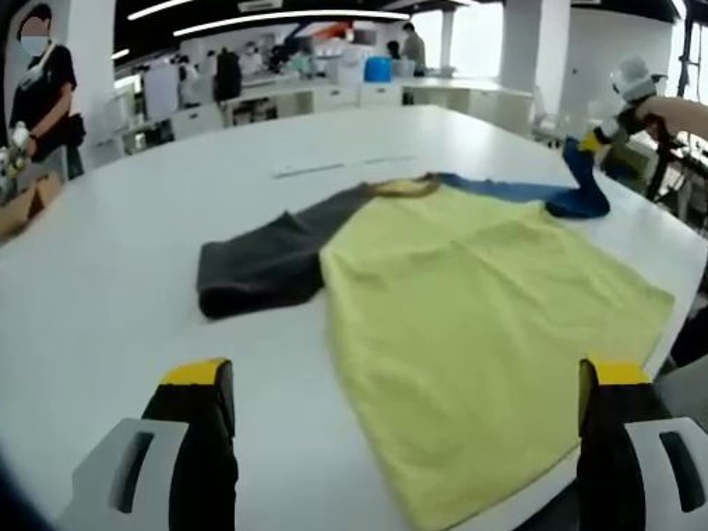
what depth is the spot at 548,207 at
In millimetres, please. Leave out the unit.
377
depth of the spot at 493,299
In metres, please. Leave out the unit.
0.26
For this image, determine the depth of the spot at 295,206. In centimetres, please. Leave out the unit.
43
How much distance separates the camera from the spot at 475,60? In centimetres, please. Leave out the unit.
406
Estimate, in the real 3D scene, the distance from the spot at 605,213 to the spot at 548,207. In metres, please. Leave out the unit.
0.13
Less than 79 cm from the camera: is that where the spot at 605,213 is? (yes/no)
Yes.
